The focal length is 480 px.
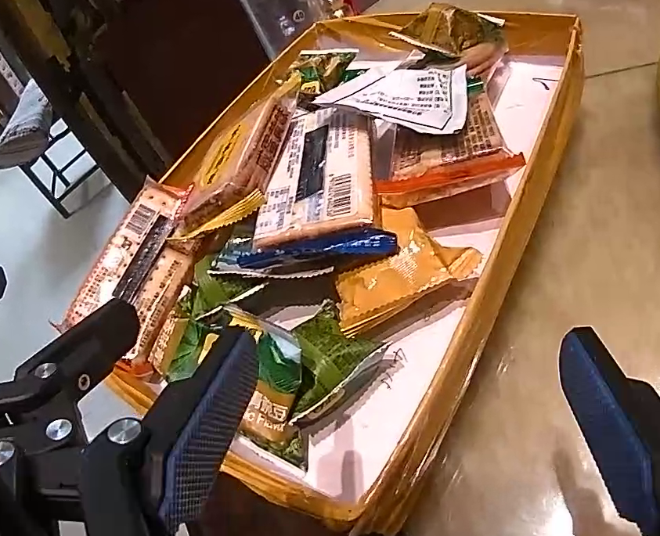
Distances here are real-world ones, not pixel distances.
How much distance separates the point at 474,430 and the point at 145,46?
118.8cm

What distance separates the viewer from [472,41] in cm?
26.6

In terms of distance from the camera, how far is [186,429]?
87mm

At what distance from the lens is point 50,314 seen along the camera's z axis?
5.775 ft

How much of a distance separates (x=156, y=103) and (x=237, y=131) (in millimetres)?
1033

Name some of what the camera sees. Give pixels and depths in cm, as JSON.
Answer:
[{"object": "barcode", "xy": [139, 218], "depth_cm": 27.1}, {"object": "orange packet", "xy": [407, 274], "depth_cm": 20.0}, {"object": "gold-rimmed tray", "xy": [540, 176], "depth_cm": 20.2}]

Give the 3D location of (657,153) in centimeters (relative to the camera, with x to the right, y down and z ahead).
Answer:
(20.3, -6.7, 24.5)

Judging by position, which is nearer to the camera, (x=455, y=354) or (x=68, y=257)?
(x=455, y=354)

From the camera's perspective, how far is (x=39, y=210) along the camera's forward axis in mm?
2410

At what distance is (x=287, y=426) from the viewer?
187mm

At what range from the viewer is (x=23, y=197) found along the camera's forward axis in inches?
104.77

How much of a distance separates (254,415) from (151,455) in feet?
0.378

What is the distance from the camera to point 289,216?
21.2 cm

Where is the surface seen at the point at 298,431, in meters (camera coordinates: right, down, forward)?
(-0.015, 0.069, 0.195)

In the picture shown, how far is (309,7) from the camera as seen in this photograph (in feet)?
1.426

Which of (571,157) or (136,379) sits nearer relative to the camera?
(136,379)

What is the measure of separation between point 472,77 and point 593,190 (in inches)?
3.92

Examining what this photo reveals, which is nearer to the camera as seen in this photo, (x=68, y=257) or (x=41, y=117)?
(x=41, y=117)
